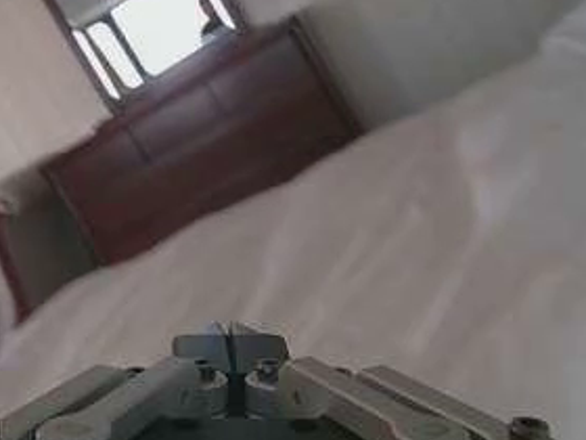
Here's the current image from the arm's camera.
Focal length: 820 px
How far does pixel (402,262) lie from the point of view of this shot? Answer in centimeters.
approximately 79.6 centimeters
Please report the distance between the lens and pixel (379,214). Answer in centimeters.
approximately 98.3 centimeters
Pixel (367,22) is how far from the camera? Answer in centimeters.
approximately 328.5 centimeters
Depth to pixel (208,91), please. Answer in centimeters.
approximately 293.9 centimeters
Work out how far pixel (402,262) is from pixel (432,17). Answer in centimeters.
approximately 264.4 centimeters
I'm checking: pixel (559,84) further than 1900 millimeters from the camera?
no
